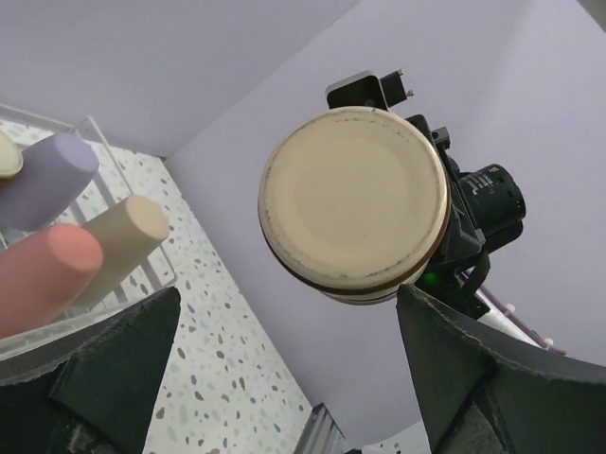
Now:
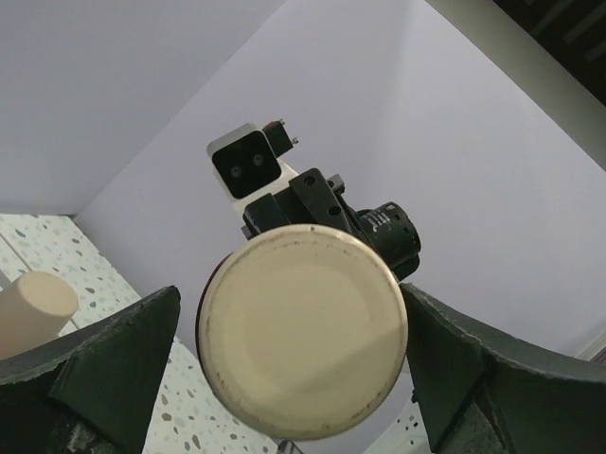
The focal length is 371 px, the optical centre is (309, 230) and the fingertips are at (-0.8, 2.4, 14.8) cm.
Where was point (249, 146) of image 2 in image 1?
[363, 90]
